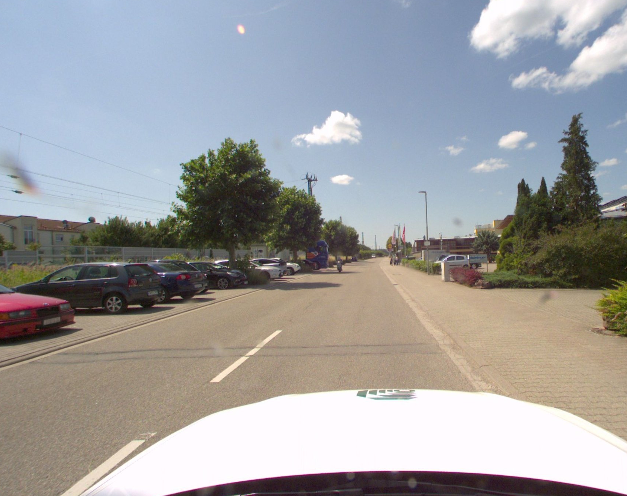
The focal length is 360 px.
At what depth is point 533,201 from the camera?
55.7 ft

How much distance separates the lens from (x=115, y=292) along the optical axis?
11525 mm

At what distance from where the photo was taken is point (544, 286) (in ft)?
44.3

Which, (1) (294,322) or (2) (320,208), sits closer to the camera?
(1) (294,322)

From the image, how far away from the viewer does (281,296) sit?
49.2ft

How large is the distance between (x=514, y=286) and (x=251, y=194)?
15.0m

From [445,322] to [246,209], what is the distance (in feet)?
53.6

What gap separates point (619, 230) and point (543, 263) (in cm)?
308

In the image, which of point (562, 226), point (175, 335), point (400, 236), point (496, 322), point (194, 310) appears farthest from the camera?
point (400, 236)

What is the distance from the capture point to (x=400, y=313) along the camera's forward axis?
30.2 ft

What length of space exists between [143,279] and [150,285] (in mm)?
238

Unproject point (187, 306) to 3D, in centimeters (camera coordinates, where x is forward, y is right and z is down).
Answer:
(1232, -386, 186)

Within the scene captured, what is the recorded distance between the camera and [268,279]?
22.5 meters

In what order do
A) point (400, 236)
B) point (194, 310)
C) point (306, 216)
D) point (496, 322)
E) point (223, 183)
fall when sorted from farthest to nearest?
point (400, 236) → point (306, 216) → point (223, 183) → point (194, 310) → point (496, 322)

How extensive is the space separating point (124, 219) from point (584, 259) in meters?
55.4

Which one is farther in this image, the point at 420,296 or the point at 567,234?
the point at 567,234

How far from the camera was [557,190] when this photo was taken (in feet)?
55.5

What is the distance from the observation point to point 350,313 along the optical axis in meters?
9.55

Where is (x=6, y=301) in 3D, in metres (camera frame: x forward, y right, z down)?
(8.29, -5.86, 1.04)

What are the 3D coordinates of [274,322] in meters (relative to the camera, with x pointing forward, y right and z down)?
(8.77, -0.85, 1.74)

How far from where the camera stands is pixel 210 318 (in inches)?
399

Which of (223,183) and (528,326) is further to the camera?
(223,183)

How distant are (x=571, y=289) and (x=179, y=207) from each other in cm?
1990
